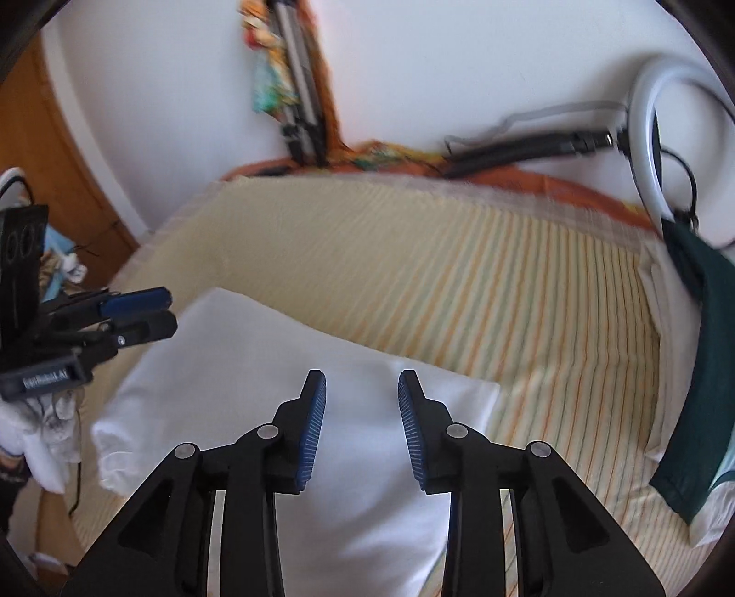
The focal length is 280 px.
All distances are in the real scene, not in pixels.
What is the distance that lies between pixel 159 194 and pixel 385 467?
120.8 cm

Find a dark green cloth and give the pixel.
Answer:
[714,371]

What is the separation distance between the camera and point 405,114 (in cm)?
30.9

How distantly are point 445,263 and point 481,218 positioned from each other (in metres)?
0.069

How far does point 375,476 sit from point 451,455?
0.061 metres

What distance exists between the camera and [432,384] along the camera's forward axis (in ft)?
0.454

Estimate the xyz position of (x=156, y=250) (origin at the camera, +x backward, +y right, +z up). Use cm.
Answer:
(-36.0, -33.0, 8.7)

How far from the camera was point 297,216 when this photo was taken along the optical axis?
0.292m

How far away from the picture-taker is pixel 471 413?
124 mm

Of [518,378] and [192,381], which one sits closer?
[518,378]

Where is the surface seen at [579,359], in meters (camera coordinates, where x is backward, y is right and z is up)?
(-0.132, 0.133, -0.034)

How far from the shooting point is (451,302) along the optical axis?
180 mm

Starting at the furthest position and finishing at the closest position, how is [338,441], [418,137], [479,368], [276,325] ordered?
[418,137] > [276,325] > [479,368] > [338,441]

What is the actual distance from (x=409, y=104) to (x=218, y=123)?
16.24 inches

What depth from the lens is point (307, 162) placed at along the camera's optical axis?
1.282ft

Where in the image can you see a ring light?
(643, 137)

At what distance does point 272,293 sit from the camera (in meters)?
0.223

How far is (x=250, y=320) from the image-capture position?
7.32 inches

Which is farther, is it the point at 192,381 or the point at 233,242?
the point at 233,242
